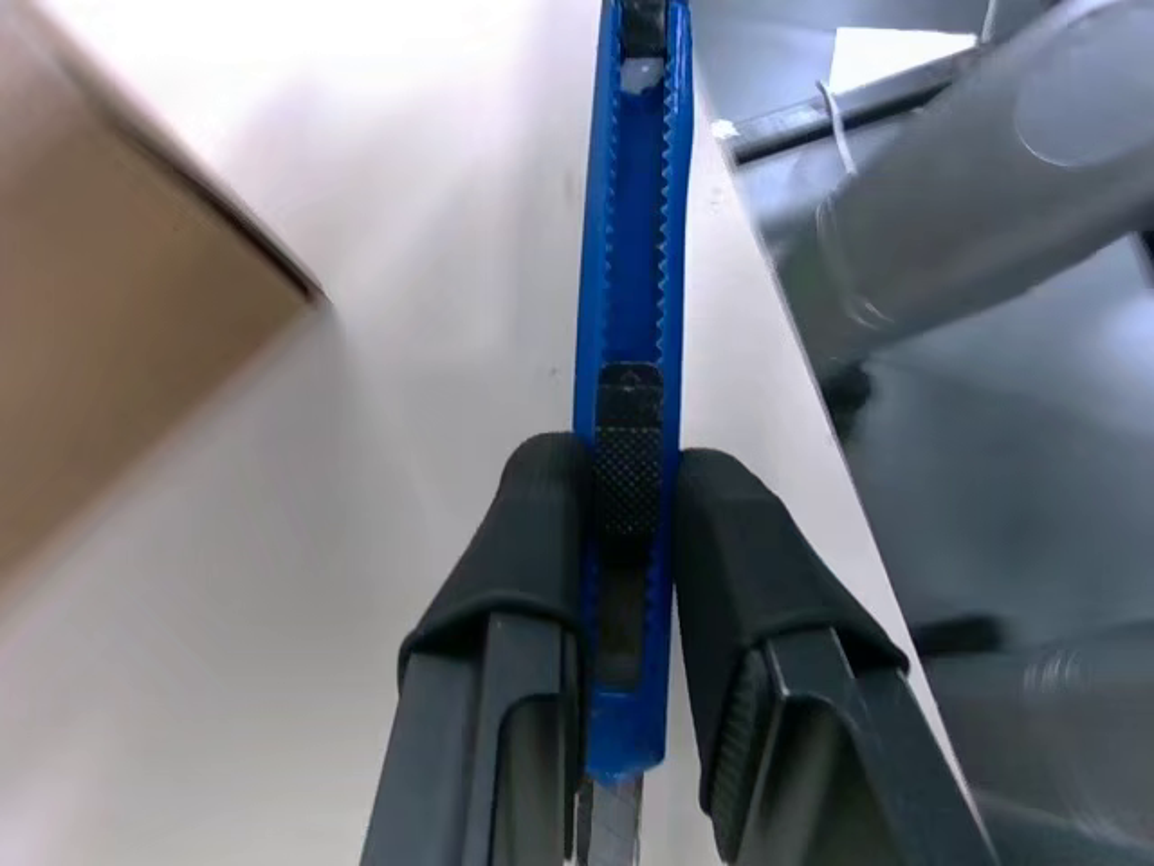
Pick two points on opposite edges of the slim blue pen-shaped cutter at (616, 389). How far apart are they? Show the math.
Actual size ≈ 1.4 cm
Endpoints: (576, 388), (679, 393)
Size in pixels = √((679 − 576)² + (393 − 388)²) = 103 px
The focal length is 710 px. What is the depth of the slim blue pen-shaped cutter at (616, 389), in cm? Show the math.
Distance = focal length × actual size / size in pixels = 710 × 1.4 / 103 = 9.7 cm
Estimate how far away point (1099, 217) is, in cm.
28.0
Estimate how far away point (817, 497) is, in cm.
12.3
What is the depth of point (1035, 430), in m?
0.803
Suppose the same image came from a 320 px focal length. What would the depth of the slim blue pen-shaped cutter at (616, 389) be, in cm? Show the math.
Distance = focal length × actual size / size in pixels = 320 × 1.4 / 103 = 4.3 cm
